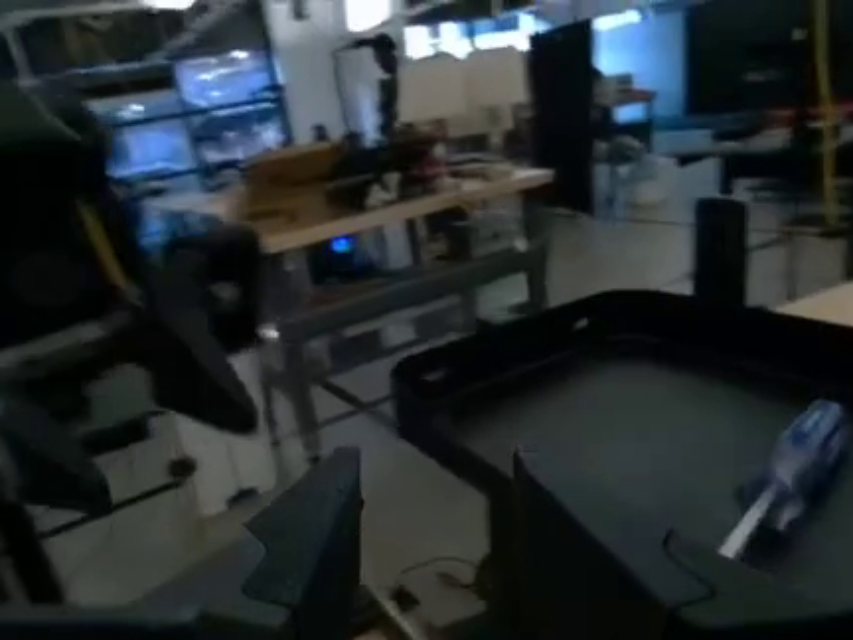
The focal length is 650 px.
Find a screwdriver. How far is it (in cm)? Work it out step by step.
Pixel: (792, 480)
Edges: (765, 468), (810, 501)
Size in pixels = sqrt((810 - 765)**2 + (501 - 468)**2) = 56 px
True size ~ 2.4 cm
Depth = focal length * true size / size in pixels = 650 * 2.4 / 56 = 27.9 cm
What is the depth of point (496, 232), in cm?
274.9
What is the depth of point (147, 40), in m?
5.025
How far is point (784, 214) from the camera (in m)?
2.406
